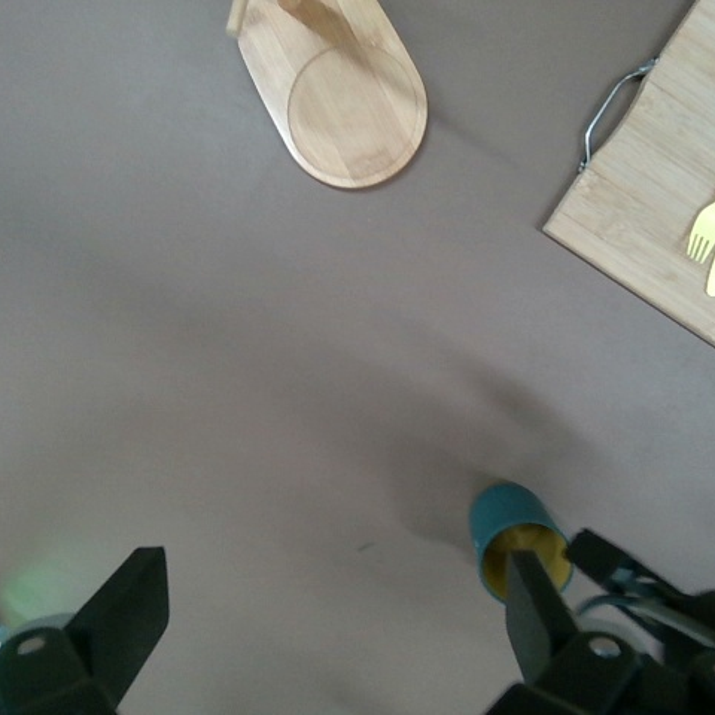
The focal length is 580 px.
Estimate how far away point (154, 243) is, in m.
0.565
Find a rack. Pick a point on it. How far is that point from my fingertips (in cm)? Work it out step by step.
Where the fingertips would meet: at (336, 582), depth ≈ 16.4 cm
Rack: at (338, 96), depth ≈ 52.9 cm
Ahead = object depth - fingertip depth = 52.9 - 16.4 = 36.5 cm
Right of the fingertips ≈ -2.1 cm
Down from the fingertips ≈ -30.8 cm
Straight-line distance = √(ahead² + right² + down²) = √(36.5² + (-2.1)² + (-30.8)²) = 47.8 cm
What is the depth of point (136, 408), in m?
0.589
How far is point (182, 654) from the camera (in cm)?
62.5
